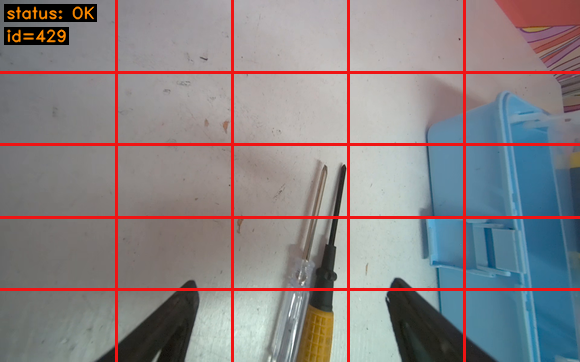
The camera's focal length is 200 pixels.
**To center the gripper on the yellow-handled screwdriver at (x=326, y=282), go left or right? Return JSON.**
{"answer": "right"}

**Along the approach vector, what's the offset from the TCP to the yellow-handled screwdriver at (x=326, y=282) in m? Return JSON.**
{"answer_m": 0.040}

